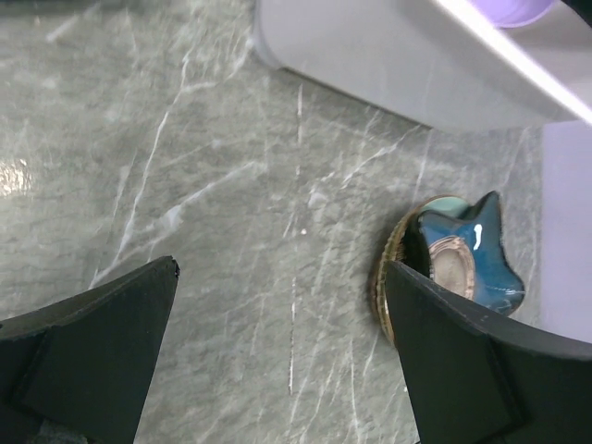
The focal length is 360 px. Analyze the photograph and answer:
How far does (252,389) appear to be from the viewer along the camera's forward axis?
30.2 cm

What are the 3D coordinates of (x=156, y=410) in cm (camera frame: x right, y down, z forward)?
(-9.8, 13.2, 25.5)

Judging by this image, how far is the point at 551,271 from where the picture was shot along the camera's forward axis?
71.3 centimetres

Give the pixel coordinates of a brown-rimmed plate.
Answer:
(380,282)

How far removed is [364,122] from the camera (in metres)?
0.387

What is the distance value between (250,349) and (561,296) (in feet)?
2.267

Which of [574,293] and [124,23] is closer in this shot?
[124,23]

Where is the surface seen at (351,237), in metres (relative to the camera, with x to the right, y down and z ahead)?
(0.059, 0.013, 0.374)

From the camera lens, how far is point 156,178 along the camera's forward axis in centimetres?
25.6

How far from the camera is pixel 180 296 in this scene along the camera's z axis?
266 millimetres

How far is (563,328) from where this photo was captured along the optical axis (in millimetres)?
702

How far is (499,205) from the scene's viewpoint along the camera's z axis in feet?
1.329

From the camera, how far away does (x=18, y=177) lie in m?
0.208

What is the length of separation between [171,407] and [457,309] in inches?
9.50

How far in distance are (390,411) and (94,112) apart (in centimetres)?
41.5

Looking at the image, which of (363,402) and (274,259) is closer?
(274,259)

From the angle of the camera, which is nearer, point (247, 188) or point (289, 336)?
point (247, 188)

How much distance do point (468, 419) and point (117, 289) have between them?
96 mm
